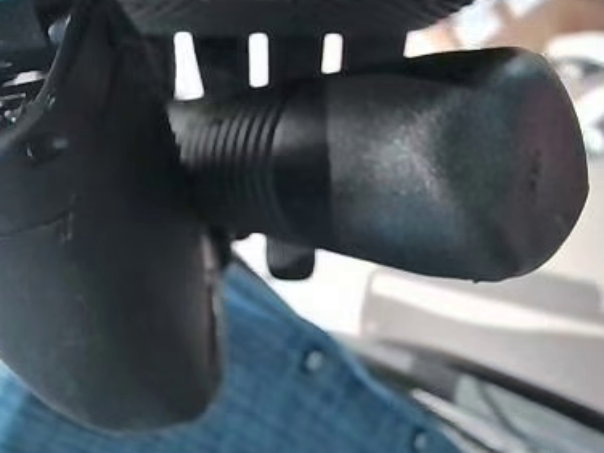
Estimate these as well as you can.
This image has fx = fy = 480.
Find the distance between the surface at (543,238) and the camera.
84 mm from the camera.
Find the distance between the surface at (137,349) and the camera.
75 mm from the camera.
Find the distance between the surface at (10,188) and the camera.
53 mm from the camera.
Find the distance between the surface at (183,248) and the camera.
79 mm from the camera.
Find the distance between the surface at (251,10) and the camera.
68 mm from the camera.
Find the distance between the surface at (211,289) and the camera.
88 mm from the camera.
